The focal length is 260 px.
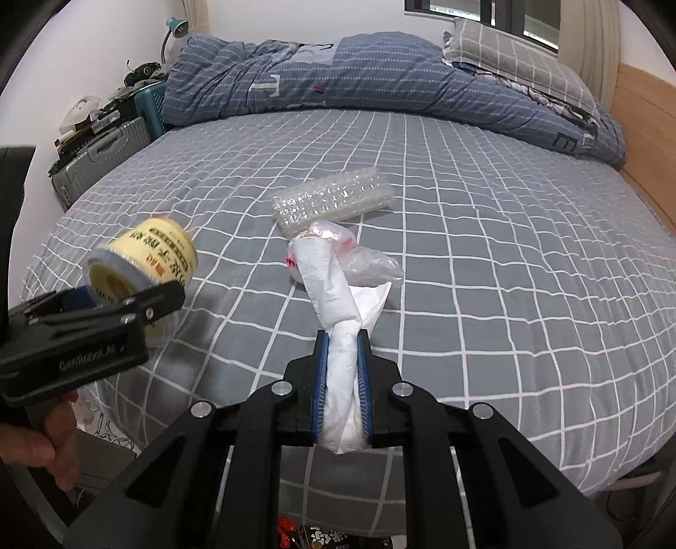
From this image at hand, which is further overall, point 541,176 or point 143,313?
point 541,176

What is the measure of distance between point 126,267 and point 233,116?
97.4cm

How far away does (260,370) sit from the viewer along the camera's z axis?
17.3cm

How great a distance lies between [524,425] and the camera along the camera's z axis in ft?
0.441

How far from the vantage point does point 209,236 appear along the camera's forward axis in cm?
28.4

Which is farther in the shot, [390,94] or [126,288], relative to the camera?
[390,94]

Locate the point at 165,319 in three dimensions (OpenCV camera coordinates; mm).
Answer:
(-115, 28, 137)

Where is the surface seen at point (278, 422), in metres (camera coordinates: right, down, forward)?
(-0.019, 0.042, 0.064)

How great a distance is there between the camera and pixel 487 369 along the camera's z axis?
16.7 centimetres

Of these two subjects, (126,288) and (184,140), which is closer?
(126,288)

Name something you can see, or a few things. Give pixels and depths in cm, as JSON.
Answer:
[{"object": "twisted white plastic bag", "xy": [334, 296], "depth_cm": 12.4}, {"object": "yellow cup", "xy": [144, 262], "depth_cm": 12.8}]

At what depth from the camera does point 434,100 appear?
657 mm

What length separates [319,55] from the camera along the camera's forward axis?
64.2 centimetres

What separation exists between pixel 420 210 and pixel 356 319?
0.784 feet

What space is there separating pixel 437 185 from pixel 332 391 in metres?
0.361

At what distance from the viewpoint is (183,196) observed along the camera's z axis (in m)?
0.363

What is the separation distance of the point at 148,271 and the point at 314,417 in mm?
136

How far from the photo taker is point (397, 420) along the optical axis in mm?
64
